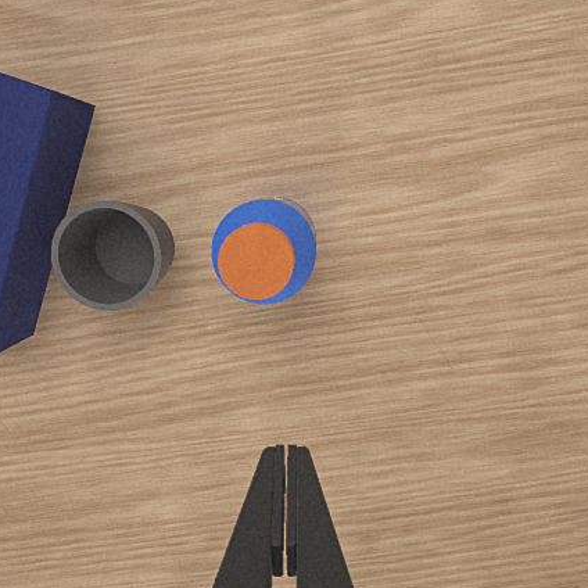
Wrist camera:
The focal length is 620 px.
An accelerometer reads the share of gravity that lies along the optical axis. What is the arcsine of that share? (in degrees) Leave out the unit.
80
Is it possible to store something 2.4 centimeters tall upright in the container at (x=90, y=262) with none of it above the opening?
Yes
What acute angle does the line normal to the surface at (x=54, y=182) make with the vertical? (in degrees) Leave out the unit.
90
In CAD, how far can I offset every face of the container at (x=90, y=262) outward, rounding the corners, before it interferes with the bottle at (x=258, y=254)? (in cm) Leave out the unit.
3.2
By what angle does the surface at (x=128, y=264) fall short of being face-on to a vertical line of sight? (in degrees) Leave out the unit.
0
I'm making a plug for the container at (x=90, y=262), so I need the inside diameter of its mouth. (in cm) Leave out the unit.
5.0
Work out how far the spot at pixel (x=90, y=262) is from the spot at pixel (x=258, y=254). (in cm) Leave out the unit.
15.2
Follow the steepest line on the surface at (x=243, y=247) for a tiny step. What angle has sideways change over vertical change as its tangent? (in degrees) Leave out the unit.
90
